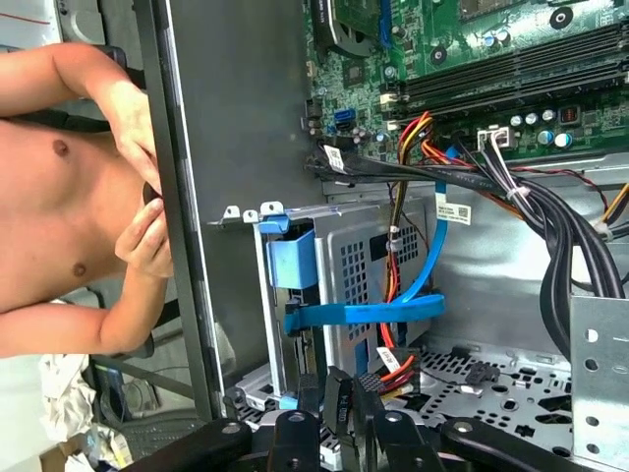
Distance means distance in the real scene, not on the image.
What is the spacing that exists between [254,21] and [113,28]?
2.273 meters

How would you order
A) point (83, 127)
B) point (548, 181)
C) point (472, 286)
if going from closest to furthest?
1. point (548, 181)
2. point (472, 286)
3. point (83, 127)

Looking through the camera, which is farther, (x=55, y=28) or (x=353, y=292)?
(x=55, y=28)

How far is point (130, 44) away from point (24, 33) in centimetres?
48.5

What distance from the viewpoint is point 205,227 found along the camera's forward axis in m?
0.253

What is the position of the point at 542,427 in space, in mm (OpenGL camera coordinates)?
(130, -106, -218)

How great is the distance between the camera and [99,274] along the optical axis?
77.4 centimetres

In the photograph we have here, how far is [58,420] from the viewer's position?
43.33 inches

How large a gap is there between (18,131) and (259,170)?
57.6 centimetres

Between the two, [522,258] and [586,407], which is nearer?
[586,407]

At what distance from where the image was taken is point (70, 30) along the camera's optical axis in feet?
6.673

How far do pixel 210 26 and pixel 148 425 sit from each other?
96.3 centimetres

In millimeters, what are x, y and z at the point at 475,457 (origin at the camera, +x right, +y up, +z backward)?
(44, -58, -103)

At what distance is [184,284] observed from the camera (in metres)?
0.251

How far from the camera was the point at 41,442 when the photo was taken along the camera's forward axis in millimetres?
2050

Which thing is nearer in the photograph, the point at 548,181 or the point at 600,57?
the point at 600,57

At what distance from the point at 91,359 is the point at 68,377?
0.073 m

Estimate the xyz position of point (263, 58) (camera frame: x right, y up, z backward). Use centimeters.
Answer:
(-3.8, 14.5, -30.9)

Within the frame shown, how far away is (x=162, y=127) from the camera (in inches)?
9.36

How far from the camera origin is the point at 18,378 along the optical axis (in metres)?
1.945

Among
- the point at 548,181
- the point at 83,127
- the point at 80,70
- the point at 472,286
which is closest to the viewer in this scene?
the point at 548,181

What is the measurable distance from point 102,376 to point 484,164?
3.855ft

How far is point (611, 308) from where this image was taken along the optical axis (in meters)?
0.121
